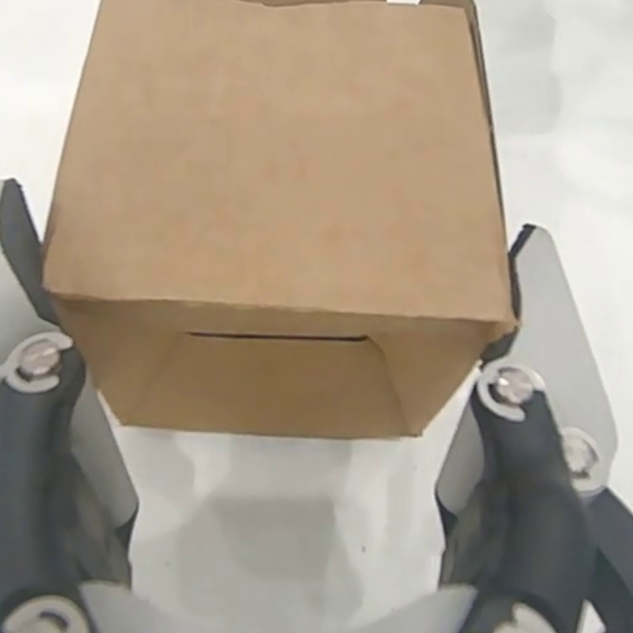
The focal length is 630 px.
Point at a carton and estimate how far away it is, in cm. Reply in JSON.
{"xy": [281, 137], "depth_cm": 11.3}
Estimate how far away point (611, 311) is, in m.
0.198
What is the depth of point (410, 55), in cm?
12.7
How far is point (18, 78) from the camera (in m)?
0.233
